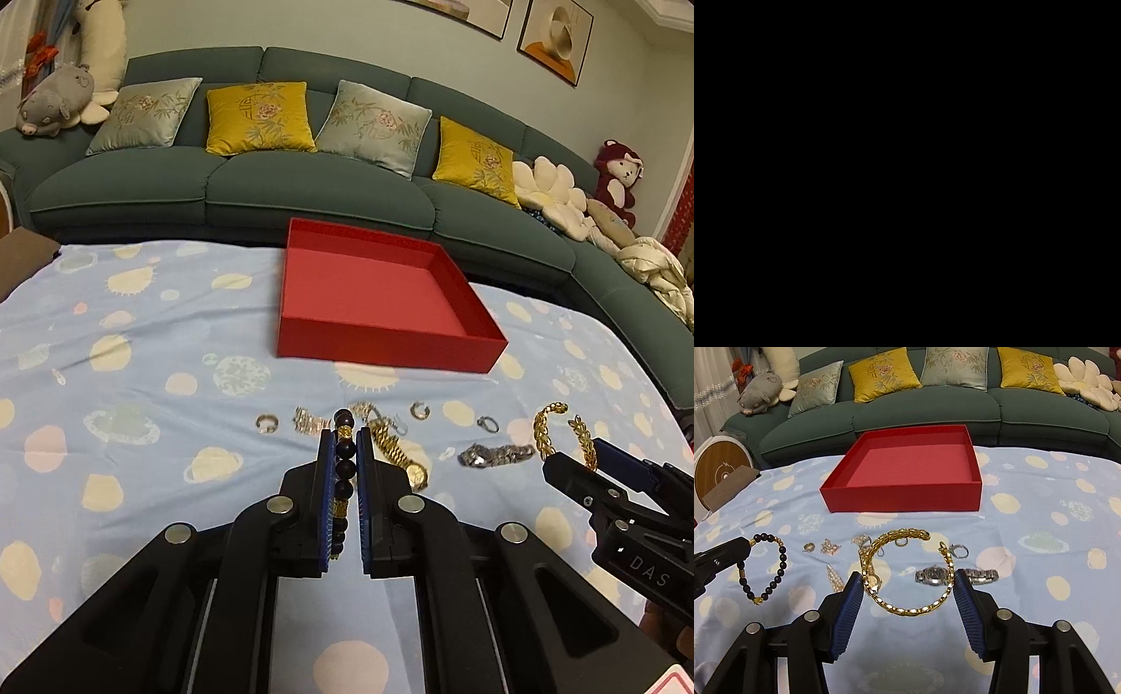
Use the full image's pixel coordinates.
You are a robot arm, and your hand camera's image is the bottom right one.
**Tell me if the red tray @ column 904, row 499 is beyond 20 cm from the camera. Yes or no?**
Yes

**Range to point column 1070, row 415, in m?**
0.709 m

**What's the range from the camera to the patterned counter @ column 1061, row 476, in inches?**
12.8 in

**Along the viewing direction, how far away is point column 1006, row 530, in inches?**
10.1 in

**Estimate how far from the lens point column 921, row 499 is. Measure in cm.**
29.1 cm

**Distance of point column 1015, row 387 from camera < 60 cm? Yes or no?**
No

